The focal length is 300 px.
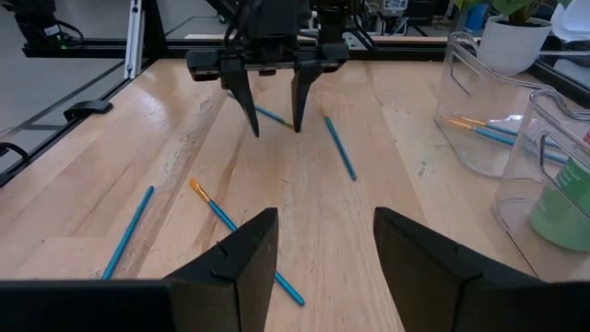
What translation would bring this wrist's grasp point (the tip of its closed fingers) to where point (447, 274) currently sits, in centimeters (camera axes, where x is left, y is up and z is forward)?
(-2.1, -0.4, -4.7)

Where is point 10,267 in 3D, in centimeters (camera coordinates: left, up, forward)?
(22.3, -7.8, 23.0)

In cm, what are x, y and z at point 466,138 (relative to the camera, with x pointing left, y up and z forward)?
(-21.1, 3.7, 37.0)

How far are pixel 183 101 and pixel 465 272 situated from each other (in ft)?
1.537

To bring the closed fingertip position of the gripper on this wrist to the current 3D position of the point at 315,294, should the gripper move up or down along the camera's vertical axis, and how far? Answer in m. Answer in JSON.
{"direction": "down", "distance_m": 0.072}

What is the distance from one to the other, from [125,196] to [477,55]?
636 mm

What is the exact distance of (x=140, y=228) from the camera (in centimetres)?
26.0

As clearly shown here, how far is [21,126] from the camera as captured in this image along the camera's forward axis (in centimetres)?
212.8

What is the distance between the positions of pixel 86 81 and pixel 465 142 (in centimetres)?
335.4

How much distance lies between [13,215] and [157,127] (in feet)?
0.579

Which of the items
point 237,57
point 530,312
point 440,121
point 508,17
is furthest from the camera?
point 508,17

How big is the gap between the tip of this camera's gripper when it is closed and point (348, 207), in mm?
176

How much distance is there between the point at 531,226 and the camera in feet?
0.838

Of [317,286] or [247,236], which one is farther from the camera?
[317,286]

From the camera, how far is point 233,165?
332 mm

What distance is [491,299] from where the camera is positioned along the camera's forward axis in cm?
5.0

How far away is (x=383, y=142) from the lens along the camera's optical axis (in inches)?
14.54

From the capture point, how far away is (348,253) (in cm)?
24.0

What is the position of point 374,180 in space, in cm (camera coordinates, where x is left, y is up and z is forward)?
(-8.1, -1.3, 31.2)

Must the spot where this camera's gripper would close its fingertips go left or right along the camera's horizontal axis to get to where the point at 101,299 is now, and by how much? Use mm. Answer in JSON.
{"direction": "left", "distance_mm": 34}

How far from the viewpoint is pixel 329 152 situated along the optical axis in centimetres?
35.2

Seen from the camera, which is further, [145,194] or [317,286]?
[145,194]

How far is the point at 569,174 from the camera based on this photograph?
0.215m

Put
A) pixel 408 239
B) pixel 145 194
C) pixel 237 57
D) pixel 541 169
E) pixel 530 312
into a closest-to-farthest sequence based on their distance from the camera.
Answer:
pixel 530 312
pixel 408 239
pixel 541 169
pixel 145 194
pixel 237 57

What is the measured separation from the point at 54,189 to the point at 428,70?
600mm

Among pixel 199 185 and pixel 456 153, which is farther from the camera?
pixel 456 153

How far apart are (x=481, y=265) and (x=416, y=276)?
0.056 feet
